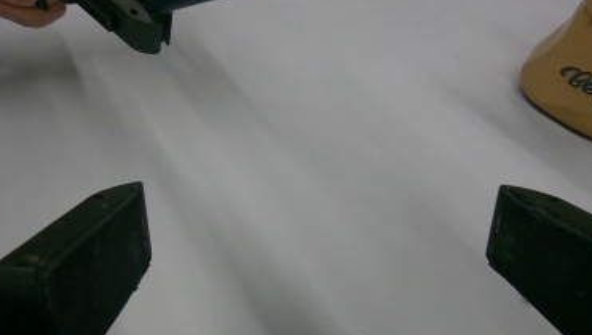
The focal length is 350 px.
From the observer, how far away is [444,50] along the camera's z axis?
0.842ft

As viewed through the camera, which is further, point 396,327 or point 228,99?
point 228,99

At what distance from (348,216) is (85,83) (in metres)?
0.22

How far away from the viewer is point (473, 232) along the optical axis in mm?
178

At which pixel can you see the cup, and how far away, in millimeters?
[583,86], 188 millimeters

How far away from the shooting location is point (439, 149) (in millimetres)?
207

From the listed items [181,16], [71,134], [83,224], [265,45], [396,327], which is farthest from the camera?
[181,16]

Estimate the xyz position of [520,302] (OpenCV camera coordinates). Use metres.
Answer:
(0.102, 0.061, 0.158)

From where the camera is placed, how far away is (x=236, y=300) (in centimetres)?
16.3

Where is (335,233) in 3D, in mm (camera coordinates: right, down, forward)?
(21, 34, 180)

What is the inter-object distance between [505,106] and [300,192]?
0.14 meters

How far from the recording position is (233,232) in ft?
0.60

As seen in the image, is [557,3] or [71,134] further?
[557,3]

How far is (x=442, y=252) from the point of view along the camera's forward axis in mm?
172

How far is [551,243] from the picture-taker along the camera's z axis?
0.239 feet

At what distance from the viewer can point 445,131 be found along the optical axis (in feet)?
0.70

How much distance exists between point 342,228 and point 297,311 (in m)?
0.05

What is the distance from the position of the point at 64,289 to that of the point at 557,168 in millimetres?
234
